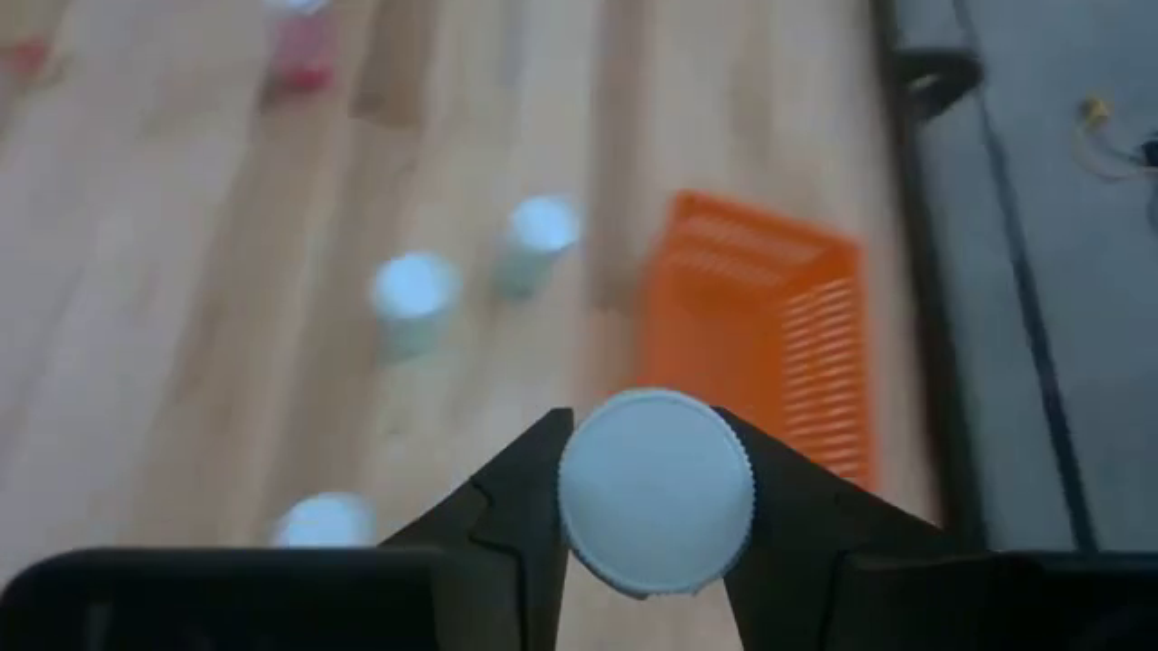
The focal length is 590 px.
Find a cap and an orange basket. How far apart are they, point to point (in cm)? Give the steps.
Cap: at (657, 487), depth ≈ 7.9 cm
Orange basket: at (753, 344), depth ≈ 33.4 cm
Gap across the image ≈ 8.9 cm
Depth gap = 33.4 - 7.9 = 25.5 cm
Straight-line distance = √(gap across the image² + depth gap²) = √(8.9² + 25.5²) = 27.0 cm
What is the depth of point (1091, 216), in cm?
40.3
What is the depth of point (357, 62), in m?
0.316
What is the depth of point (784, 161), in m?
0.390
